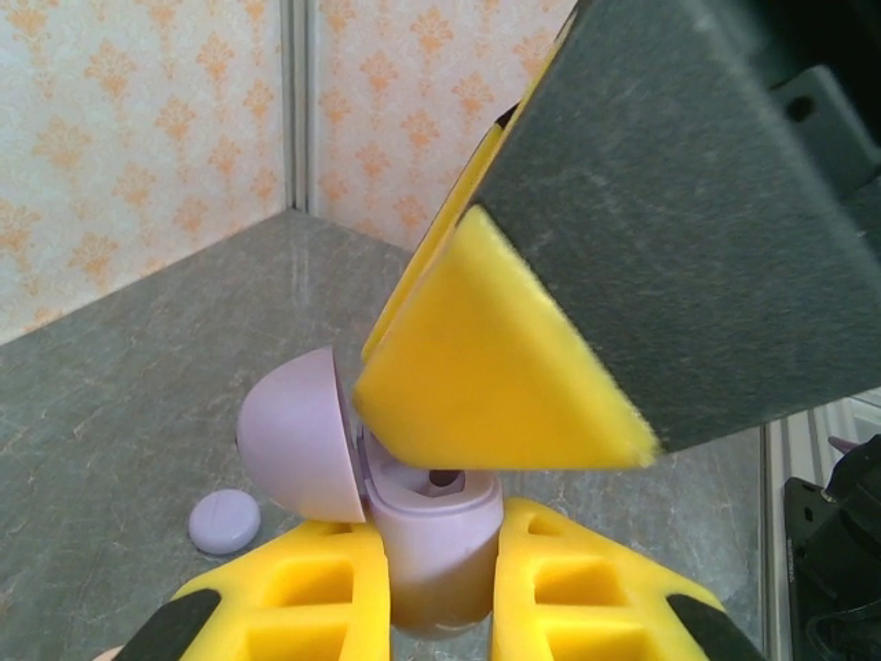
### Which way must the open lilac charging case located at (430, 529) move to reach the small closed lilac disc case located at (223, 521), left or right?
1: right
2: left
2

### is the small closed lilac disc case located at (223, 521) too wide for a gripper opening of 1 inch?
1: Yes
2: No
1

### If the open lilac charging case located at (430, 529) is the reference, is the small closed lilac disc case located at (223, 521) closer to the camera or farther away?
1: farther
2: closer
1

